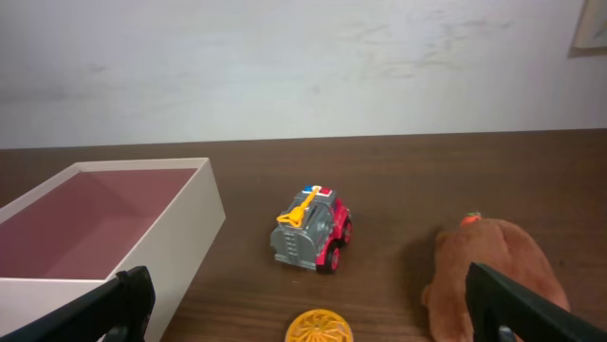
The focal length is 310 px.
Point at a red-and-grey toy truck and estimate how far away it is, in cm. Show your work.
Position in the image: (313, 232)
Opposite edges: (302, 266), (325, 188)
Apparent span = √((325 − 302)² + (266 − 188)²) = 81 px
True span ≈ 8.3 cm
Depth = focal length × true span ÷ apparent span = 310 × 8.3 ÷ 81 = 31.8 cm
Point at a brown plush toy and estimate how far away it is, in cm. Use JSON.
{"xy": [489, 241], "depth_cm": 22.6}
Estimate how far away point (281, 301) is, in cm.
29.4
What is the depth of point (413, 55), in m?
0.54
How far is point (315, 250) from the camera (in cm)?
29.3
